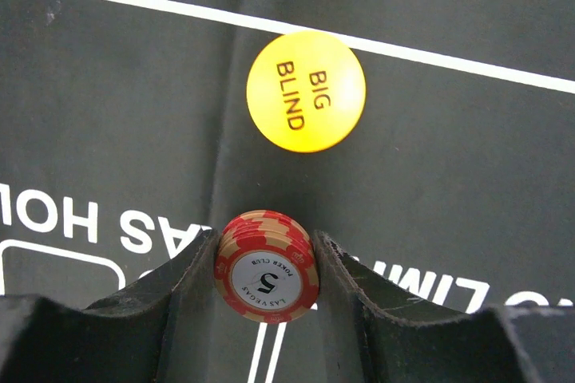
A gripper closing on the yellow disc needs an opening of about 49 millimeters.
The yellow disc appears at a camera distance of 143 millimeters.
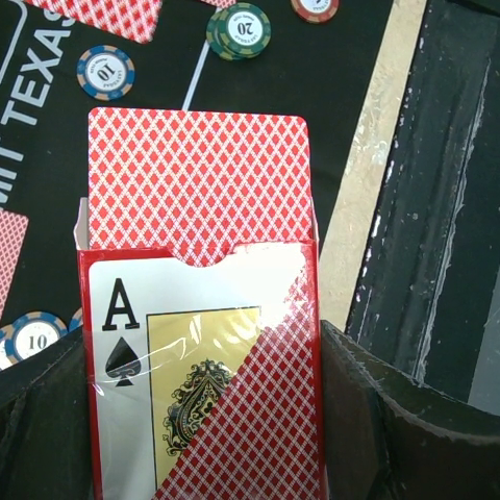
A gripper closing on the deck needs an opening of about 43 millimeters.
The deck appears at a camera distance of 123 millimeters.
